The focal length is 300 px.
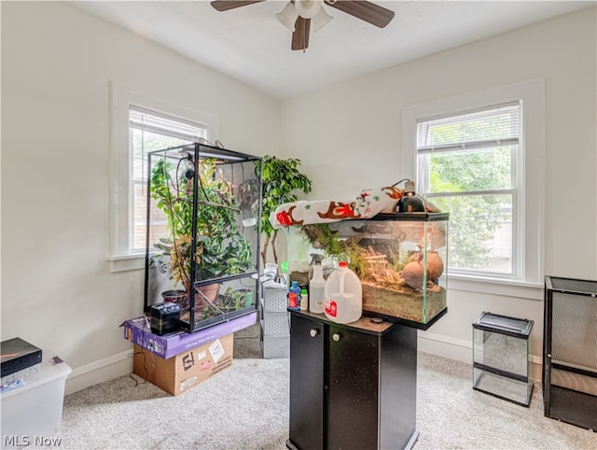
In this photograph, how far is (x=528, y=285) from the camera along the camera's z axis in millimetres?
2254

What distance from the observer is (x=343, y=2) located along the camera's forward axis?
5.38 feet

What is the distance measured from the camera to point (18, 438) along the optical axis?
1.52 meters

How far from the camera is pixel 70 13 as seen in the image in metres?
2.02

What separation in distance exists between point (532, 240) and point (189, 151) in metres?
2.62

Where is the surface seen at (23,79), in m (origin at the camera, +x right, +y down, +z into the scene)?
(-1.68, -0.89, 1.83)

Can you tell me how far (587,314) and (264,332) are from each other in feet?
7.43

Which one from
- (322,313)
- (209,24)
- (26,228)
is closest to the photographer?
(322,313)

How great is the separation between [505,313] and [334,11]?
261 cm

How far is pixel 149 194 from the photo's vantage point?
94.1 inches

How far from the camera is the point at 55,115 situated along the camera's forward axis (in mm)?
1951

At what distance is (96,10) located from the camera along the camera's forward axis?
2.08 m

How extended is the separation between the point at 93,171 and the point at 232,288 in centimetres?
132

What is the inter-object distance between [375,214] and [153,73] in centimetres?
226

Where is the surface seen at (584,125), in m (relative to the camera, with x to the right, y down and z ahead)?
(1.97, -0.68, 2.06)

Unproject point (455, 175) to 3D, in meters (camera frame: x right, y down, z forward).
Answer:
(1.37, -0.43, 2.60)

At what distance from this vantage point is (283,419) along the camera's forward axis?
1809 millimetres

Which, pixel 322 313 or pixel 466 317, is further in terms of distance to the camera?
pixel 466 317

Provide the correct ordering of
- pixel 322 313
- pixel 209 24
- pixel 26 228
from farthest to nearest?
pixel 209 24, pixel 26 228, pixel 322 313

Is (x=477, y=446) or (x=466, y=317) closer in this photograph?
(x=477, y=446)

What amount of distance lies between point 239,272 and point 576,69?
285 centimetres

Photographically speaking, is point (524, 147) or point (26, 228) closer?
point (26, 228)

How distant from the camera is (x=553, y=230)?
217 cm
